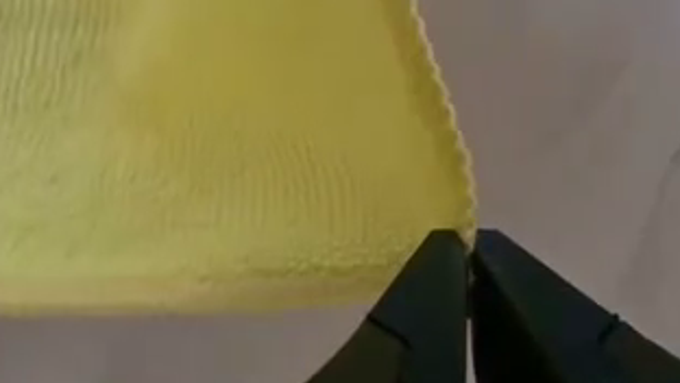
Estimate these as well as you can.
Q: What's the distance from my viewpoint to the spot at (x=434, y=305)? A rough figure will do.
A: Roughly 3 inches
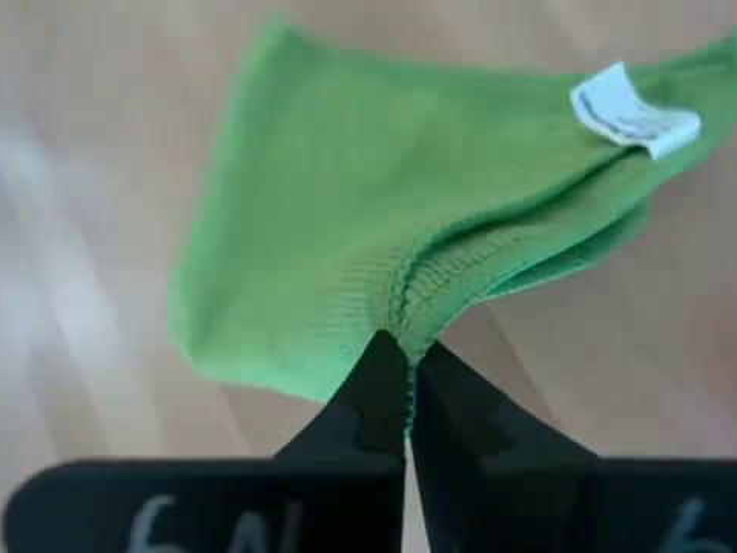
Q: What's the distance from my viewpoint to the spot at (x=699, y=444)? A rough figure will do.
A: Roughly 7 inches
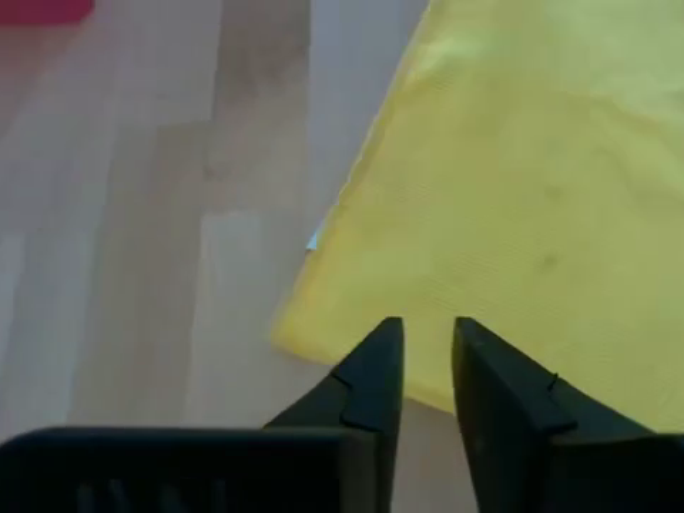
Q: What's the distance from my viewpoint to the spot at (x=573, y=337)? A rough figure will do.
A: Roughly 7 inches
